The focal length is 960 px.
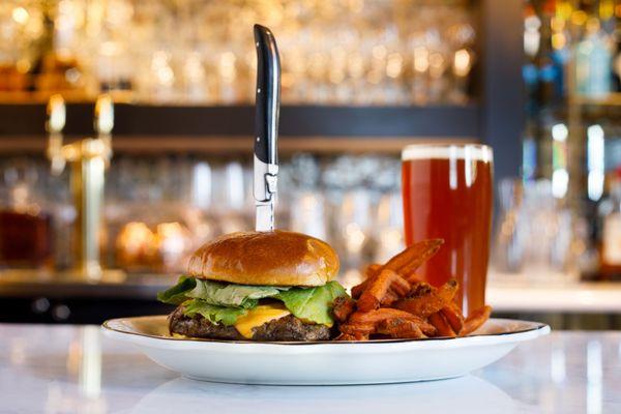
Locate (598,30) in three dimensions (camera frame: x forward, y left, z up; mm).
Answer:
(3340, -1006, 616)

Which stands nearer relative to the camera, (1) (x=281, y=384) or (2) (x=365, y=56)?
(1) (x=281, y=384)

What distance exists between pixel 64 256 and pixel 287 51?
41.8 inches

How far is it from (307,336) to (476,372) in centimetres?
18

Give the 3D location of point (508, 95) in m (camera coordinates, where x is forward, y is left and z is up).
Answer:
(3.08, -0.64, 0.36)

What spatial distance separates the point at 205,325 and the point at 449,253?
0.35 meters

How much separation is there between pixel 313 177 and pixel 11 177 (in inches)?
41.9

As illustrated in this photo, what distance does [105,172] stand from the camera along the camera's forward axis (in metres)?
3.37

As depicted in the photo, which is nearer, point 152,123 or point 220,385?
point 220,385

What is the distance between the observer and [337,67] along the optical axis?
3.20m

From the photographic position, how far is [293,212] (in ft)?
10.5

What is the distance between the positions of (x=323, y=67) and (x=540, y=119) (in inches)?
31.2

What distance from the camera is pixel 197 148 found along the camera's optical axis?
3293 mm

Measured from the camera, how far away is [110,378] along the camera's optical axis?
0.77 metres

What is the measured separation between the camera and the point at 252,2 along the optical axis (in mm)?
3293

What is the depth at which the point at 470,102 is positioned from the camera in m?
3.19

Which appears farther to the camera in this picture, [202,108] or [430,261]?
[202,108]

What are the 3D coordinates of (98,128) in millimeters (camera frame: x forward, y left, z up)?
(3055, 676, 249)

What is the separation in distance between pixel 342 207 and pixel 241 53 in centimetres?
62

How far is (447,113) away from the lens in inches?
120

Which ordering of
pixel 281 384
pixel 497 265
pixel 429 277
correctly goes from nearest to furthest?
1. pixel 281 384
2. pixel 429 277
3. pixel 497 265

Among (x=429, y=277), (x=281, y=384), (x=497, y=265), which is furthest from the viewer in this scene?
(x=497, y=265)

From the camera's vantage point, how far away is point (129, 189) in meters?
3.36
